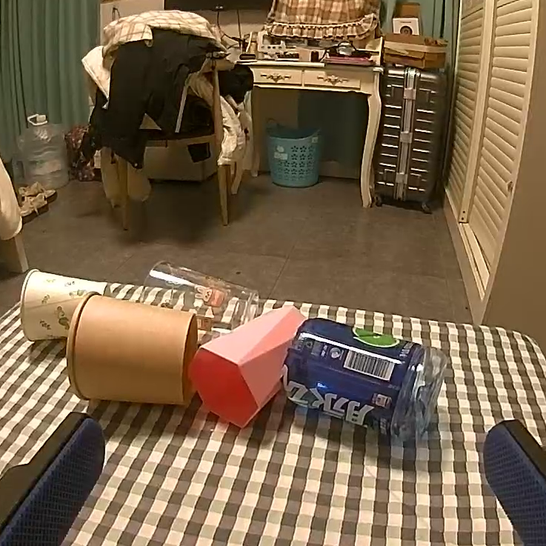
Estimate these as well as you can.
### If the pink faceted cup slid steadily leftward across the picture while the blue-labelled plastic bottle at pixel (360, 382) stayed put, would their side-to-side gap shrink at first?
No

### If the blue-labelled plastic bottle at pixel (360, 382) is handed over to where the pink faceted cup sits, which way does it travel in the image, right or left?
Left

